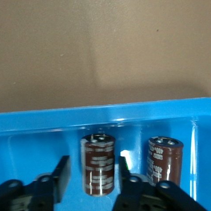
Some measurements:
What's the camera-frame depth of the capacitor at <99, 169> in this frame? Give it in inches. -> 5.5
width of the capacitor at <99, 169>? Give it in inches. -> 1.1
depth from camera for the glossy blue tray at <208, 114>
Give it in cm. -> 13.4
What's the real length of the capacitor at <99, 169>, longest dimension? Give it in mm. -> 52
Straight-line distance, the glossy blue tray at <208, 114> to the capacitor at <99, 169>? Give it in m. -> 0.098
